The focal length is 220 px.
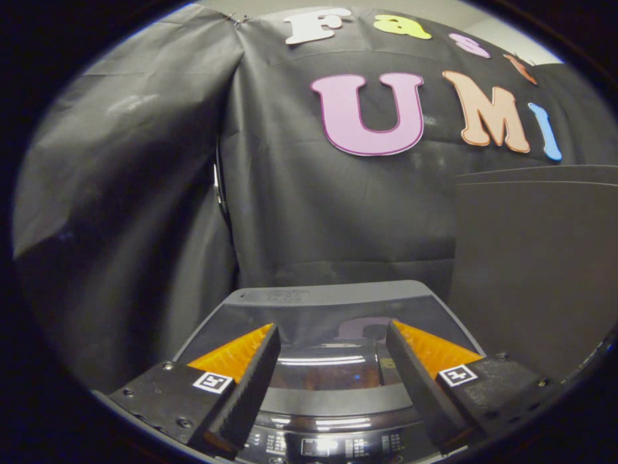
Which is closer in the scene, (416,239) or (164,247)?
(164,247)

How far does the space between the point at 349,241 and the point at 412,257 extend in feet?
0.456

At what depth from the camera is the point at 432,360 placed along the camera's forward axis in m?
0.075

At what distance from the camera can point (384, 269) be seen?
1.384 feet

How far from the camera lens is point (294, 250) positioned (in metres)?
0.441

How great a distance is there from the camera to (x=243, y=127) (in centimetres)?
42.0

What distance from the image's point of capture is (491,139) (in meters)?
0.338

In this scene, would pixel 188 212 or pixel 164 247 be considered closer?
pixel 164 247

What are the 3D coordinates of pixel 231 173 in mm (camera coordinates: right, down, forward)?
(-167, -142, 430)

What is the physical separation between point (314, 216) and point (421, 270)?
0.260 metres

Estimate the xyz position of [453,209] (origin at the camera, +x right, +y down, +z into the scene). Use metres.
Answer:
(0.303, -0.058, 0.385)

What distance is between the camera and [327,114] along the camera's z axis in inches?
15.72

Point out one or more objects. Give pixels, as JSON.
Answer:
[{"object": "grey top-loading washing machine", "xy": [329, 297]}, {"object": "control panel", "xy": [316, 447]}]

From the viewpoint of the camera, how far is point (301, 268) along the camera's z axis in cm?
44.3

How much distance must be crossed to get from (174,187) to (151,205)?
0.067 m

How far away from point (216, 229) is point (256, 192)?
0.123 meters

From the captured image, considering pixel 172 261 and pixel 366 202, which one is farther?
pixel 366 202

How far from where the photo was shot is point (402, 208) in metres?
0.402
